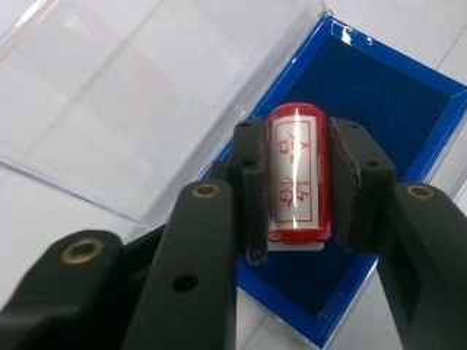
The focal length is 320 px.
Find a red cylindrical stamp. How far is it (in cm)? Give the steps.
Location: (296, 123)
Endpoints: (297, 104), (300, 244)
Size in the image = sqrt((300 - 297)^2 + (244 - 104)^2) = 140 px
True size: about 4.7 cm
Distance from the camera = focal length * true size / size in the image = 320 * 4.7 / 140 = 10.7 cm
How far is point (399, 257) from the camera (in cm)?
7.8
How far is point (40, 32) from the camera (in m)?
0.19
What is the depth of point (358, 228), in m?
0.09
